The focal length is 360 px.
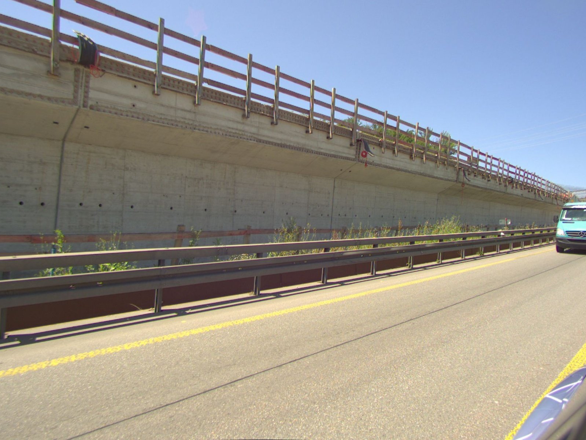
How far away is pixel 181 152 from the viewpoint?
32.5 ft

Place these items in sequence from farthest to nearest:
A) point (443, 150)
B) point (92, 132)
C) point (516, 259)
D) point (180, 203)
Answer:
point (443, 150) > point (516, 259) > point (180, 203) > point (92, 132)

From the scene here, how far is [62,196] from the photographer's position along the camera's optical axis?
26.1 ft

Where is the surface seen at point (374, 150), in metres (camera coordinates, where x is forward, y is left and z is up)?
(15.15, -3.31, 2.74)

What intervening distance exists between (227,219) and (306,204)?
146 inches

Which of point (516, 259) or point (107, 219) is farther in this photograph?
point (516, 259)

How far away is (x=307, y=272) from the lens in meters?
8.92

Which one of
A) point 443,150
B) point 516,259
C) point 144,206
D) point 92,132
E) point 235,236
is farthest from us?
point 443,150

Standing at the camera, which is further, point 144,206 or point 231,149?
point 231,149

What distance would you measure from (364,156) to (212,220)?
21.1 feet

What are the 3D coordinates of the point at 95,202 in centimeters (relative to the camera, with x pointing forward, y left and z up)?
(847, 479, 40)

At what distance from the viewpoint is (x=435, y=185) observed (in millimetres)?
20792

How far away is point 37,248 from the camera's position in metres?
7.68

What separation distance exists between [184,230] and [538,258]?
1271cm

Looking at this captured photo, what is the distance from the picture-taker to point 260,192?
12.2 meters

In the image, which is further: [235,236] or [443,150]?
[443,150]

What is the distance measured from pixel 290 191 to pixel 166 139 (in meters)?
5.31

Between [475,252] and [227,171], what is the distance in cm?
1172

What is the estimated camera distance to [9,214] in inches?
286

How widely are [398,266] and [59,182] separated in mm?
9861

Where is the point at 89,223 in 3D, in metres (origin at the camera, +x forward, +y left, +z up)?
(8.41, 4.90, -0.08)

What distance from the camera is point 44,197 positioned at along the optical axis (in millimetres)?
7701

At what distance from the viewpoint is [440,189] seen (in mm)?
21804
